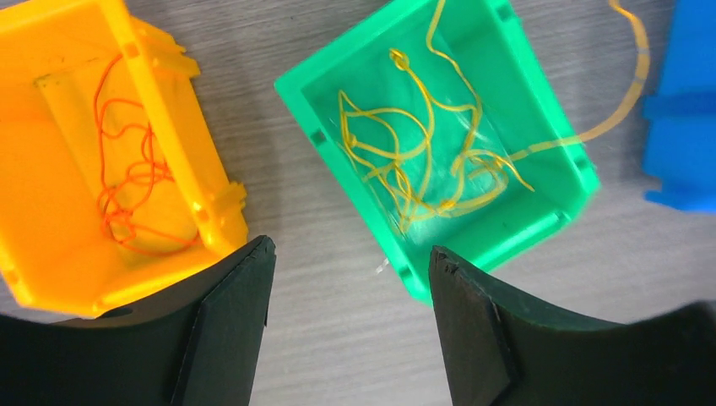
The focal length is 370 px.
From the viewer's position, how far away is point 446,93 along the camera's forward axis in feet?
0.847

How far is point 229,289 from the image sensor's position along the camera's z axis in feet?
0.312

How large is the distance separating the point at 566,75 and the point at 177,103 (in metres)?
0.262

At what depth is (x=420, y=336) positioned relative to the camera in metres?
0.305

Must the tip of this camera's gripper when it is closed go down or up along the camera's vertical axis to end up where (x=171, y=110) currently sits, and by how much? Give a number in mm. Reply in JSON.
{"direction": "up", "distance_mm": 69}

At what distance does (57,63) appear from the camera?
0.228 m

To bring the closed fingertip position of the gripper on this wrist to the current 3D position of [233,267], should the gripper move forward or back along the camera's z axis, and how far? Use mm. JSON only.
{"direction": "back", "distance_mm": 43}

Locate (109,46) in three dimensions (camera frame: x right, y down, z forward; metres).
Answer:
(-0.157, -0.099, 0.228)

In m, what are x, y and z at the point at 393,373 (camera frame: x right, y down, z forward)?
(0.030, 0.145, 0.312)

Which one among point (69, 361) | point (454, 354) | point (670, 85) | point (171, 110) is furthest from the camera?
point (670, 85)

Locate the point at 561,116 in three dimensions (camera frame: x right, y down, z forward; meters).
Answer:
(0.106, -0.046, 0.189)

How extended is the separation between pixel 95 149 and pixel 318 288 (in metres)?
0.192

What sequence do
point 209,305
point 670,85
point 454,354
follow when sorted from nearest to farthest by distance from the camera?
point 209,305 → point 454,354 → point 670,85

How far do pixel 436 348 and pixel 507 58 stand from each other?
0.230 meters

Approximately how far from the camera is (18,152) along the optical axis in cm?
21.9

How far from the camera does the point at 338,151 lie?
0.627ft

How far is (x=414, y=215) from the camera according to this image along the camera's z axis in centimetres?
27.5

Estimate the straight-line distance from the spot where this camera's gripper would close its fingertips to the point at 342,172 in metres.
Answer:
0.057

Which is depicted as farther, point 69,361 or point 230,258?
point 230,258

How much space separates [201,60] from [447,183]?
195mm

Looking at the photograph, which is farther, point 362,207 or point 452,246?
point 452,246

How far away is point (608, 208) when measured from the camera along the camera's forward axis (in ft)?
0.934

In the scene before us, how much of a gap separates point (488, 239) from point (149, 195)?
0.246 m

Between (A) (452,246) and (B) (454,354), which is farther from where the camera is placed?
(A) (452,246)

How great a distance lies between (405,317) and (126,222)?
229 millimetres

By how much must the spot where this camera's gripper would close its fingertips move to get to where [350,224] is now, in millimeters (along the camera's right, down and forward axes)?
(-2, -3, 132)

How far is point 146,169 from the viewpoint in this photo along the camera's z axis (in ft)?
0.863
